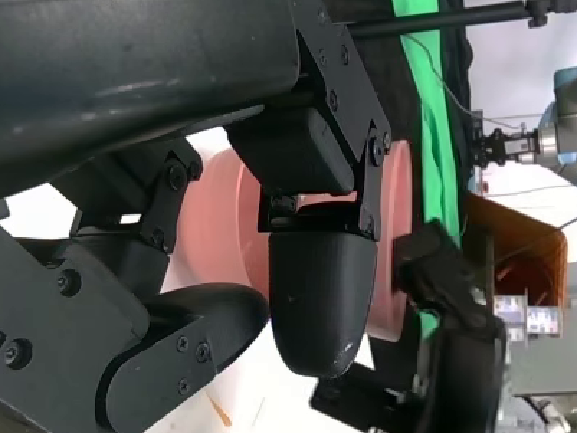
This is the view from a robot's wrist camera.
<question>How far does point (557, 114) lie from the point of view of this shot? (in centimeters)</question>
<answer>127.3</answer>
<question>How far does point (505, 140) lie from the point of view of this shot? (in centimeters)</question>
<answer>133.4</answer>
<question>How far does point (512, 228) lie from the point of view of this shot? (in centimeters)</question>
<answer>120.7</answer>
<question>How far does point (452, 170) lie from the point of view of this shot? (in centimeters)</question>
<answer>112.6</answer>
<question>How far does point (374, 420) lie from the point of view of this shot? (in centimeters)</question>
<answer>29.4</answer>
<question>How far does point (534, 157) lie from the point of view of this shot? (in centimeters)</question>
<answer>133.8</answer>
